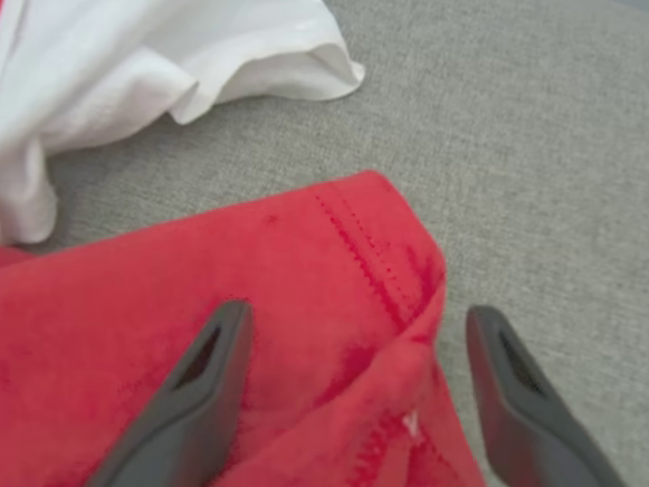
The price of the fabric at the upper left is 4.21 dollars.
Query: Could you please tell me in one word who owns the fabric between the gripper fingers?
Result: Unknown
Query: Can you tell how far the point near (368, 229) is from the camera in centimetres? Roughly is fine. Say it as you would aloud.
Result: thirteen centimetres
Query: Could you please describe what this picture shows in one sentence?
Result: Two dark gripper fingers are positioned over a piece of red fabric on a grey textured surface, with some white fabric lying nearby.
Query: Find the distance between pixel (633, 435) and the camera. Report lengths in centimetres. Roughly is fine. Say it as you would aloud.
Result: twelve centimetres
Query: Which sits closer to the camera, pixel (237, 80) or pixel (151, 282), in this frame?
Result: pixel (151, 282)
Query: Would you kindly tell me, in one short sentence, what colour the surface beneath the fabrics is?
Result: The surface is grey.
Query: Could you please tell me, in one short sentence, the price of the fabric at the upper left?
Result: Its price is 4.21 dollars.
